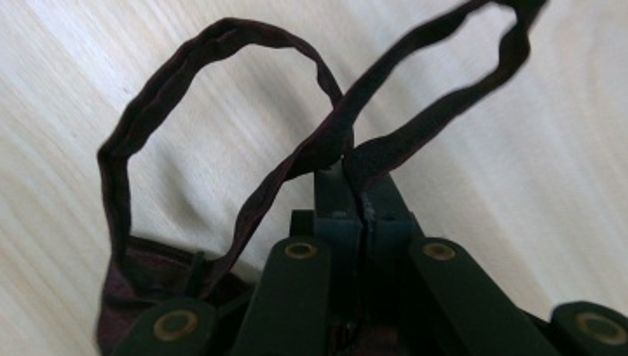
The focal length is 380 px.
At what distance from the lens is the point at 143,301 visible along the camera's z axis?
0.349 feet

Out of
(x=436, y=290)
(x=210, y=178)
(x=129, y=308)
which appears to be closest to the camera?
(x=436, y=290)

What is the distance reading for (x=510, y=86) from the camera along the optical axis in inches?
5.08

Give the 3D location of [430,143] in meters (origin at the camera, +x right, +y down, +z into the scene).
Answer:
(0.040, -0.012, 0.131)

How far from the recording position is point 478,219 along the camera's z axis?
13.6 cm

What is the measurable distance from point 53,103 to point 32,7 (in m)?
0.03

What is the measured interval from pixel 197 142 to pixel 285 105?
0.104 ft

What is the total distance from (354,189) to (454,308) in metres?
0.04

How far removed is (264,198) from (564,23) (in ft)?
0.39

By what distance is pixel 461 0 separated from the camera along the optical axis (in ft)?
0.41

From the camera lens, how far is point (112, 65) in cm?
12.1

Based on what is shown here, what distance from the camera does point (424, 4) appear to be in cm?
12.3

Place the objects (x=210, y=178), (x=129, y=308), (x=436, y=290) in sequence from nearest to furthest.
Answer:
(x=436, y=290)
(x=129, y=308)
(x=210, y=178)

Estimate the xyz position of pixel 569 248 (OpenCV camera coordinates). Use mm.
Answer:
(95, 26, 140)

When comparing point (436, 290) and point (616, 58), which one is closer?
point (436, 290)

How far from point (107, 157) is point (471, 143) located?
12.3cm

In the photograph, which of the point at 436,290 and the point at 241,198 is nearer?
the point at 436,290

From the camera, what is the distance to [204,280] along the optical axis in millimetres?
109

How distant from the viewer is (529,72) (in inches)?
5.07

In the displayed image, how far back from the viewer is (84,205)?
0.13m

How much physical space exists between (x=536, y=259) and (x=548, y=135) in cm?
4.6

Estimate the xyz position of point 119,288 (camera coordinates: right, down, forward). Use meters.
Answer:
(-0.059, 0.034, 0.116)
